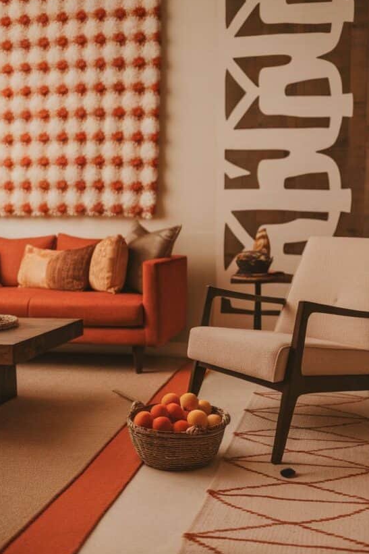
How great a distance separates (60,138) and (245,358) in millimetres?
2907

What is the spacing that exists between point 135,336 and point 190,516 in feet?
6.68

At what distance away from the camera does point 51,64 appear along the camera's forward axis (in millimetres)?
5022

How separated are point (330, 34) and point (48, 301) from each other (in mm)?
2567

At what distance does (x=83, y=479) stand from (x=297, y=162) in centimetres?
292

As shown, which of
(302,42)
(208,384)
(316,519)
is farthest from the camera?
(302,42)

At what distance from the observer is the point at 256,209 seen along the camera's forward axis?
15.5ft

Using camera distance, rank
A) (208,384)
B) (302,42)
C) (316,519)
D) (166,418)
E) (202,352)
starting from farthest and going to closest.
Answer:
1. (302,42)
2. (208,384)
3. (202,352)
4. (166,418)
5. (316,519)

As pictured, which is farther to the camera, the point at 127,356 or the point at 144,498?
the point at 127,356

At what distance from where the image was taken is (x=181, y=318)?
4.55 m

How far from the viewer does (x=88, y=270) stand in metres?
4.47

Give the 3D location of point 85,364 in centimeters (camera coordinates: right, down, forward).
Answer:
(-65, 57, 438)

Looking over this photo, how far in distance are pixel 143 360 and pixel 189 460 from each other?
1.75 metres

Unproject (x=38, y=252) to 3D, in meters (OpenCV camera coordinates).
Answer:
(-1.01, -0.17, 4.67)

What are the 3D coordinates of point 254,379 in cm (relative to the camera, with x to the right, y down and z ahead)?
(29, 42, 276)

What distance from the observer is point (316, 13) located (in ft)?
14.9

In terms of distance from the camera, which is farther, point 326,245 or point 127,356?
point 127,356

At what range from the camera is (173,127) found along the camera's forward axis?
4.89 m

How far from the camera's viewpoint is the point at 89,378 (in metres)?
3.96

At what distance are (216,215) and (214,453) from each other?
8.30 ft

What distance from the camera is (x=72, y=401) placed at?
344cm

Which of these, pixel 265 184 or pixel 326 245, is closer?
pixel 326 245

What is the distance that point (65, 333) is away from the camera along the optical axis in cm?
339
